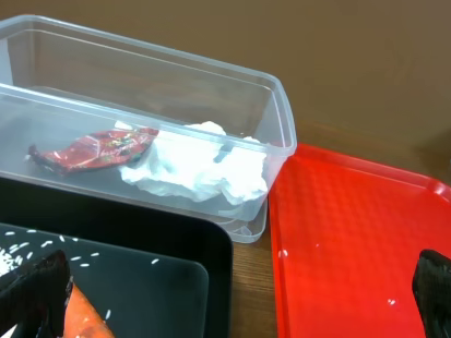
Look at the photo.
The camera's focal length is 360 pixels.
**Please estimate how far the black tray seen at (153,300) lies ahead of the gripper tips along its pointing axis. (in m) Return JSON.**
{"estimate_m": 0.114}

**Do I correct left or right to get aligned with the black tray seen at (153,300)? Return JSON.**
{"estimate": "left"}

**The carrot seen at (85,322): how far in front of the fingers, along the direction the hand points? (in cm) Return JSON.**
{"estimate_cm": 7.3}

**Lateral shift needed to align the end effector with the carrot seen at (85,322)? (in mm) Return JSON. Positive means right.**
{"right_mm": -96}

